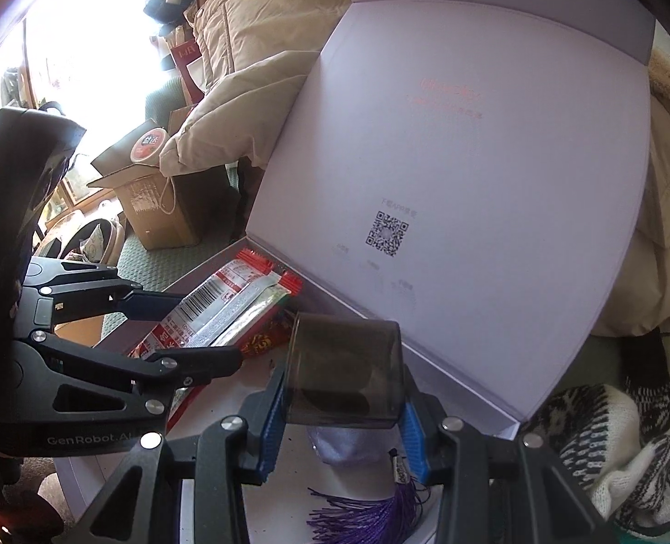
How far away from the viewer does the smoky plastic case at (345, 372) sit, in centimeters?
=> 9.7 centimeters
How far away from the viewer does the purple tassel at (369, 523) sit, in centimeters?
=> 11.0 centimeters
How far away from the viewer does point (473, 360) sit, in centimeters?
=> 11.8 centimeters
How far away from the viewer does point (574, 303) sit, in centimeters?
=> 9.0 centimeters
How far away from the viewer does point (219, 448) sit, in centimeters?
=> 6.1 centimeters
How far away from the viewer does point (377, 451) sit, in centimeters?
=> 12.9 centimeters
